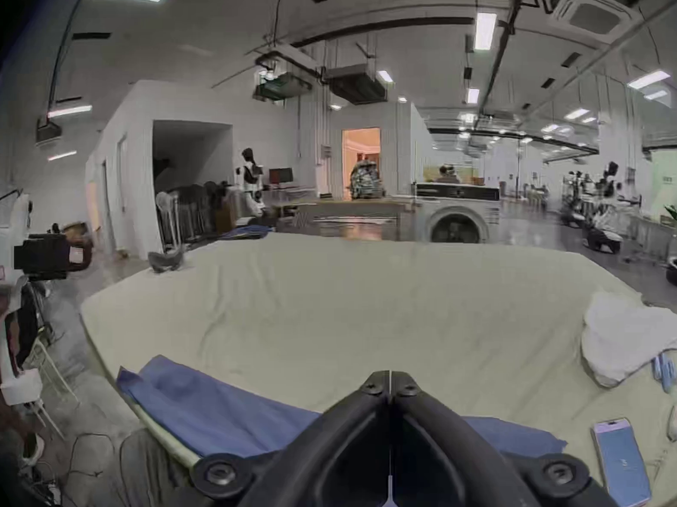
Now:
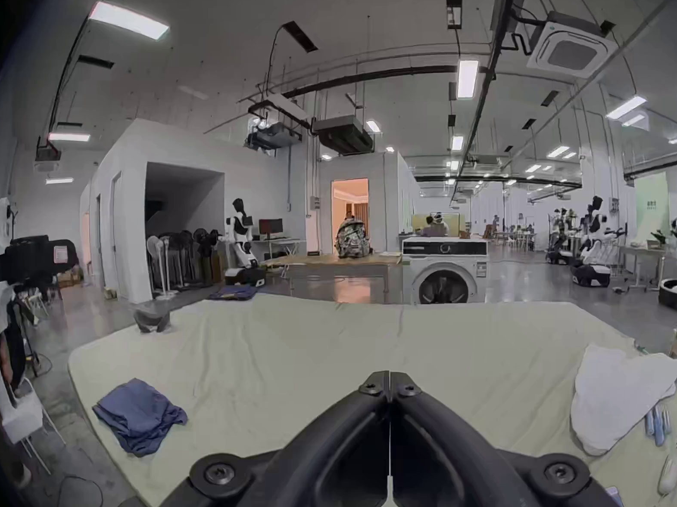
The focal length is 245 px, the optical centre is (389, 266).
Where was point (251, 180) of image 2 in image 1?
[259, 132]
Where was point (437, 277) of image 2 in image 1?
[449, 222]
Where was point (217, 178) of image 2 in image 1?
[225, 131]
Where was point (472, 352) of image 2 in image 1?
[484, 283]
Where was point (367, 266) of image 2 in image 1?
[380, 206]
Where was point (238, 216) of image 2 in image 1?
[248, 165]
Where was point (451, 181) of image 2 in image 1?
[465, 135]
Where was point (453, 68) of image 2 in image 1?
[470, 20]
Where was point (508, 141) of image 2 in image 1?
[525, 99]
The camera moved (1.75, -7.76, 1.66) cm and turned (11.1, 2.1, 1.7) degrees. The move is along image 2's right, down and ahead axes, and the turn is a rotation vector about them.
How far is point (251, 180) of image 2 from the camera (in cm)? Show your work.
In image 1: (259, 132)
Lens distortion: too large to triangulate
Depth by eye ≈ 522.1 cm
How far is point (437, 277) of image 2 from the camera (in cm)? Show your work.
In image 1: (449, 222)
Lens distortion: small
With the camera's turn undone = (449, 222) rotated by (-11.1, -2.1, -1.7) degrees = (438, 269)
Parallax in y = 269 − 277 = -8 px, too small to triangulate
Depth by eye ≈ 170.5 cm
